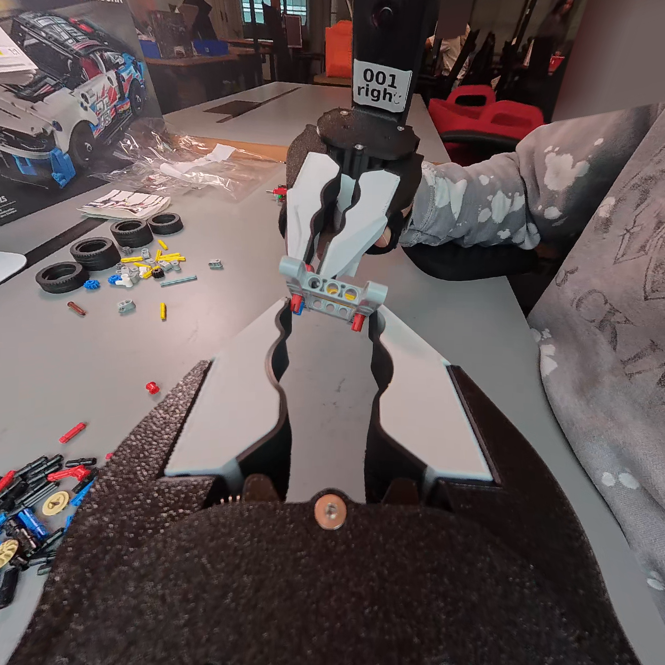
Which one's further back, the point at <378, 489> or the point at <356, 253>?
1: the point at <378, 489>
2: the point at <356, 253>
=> 1
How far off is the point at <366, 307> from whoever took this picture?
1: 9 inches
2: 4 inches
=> 2
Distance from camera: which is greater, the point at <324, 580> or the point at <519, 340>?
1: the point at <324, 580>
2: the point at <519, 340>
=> 2
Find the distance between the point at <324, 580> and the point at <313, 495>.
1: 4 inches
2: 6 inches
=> 2
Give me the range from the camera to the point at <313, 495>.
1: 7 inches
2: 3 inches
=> 1
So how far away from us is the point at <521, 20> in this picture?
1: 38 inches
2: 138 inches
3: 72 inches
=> 2
